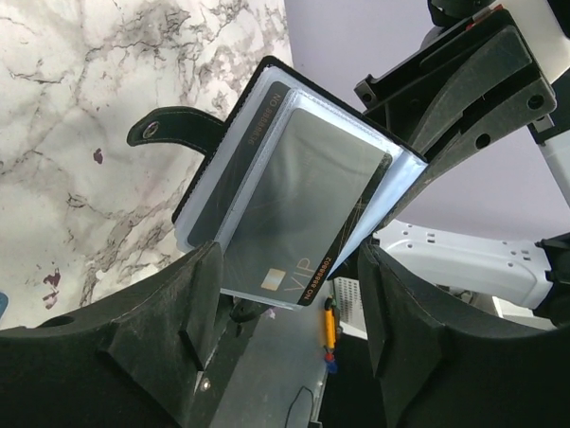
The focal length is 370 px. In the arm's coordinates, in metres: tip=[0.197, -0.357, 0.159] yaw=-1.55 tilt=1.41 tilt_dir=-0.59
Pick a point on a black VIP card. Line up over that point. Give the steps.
Black VIP card: at (318, 182)
Where the gripper would land: (17, 247)
Gap right in the picture ≈ 0.013 m
Gap up in the picture ≈ 0.030 m
Picture right, in the arm's axes = (cos(yaw), sin(yaw)) = (cos(-1.55), sin(-1.55)) = (0.021, -1.000)
Picture up, in the arm's axes = (-sin(yaw), cos(yaw)) = (1.000, 0.021)
Move = gap right × picture right + gap up × picture up = 0.013 × (0.021, -1.000) + 0.030 × (1.000, 0.021) = (0.030, -0.012) m
New position = tip + move = (0.197, -0.357) + (0.030, -0.012) = (0.227, -0.369) m
Length of the move = √(0.030² + (-0.012)²) = 0.032 m
Lined up to begin with (within 0.02 m)? 0.032 ≥ 0.02, so no
